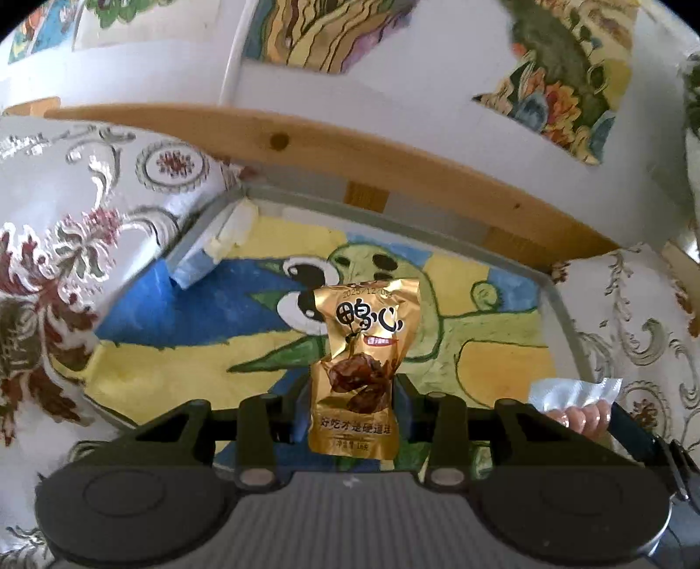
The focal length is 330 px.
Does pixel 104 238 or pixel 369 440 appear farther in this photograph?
pixel 104 238

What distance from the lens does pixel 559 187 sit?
39.7 centimetres

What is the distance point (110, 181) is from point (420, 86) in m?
0.352

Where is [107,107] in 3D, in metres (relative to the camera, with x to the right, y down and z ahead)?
(-0.304, -0.243, 0.256)

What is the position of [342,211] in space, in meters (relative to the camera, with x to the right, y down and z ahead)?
(-0.011, -0.093, 0.316)

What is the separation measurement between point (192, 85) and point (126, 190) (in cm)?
22.7

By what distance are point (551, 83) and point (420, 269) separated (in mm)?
343

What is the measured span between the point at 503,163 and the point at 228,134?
352 mm

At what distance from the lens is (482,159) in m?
0.382

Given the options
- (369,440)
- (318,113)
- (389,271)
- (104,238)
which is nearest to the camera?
(369,440)

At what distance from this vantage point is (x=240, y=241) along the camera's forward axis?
0.281m

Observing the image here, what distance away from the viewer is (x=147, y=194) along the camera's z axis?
0.204m

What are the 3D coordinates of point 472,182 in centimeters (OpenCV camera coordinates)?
(13.6, -13.8, 33.5)

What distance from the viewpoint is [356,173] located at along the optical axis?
0.333 metres

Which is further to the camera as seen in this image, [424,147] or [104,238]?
[424,147]

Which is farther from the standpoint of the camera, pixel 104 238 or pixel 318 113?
pixel 318 113

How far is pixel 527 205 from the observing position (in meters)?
0.347

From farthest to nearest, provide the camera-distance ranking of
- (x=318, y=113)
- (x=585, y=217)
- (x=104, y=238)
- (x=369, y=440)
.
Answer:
(x=585, y=217)
(x=318, y=113)
(x=104, y=238)
(x=369, y=440)

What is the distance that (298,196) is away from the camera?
309mm

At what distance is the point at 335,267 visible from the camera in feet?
0.956

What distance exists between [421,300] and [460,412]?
204 millimetres

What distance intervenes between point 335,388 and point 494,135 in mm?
392

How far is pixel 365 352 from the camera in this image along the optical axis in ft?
0.511
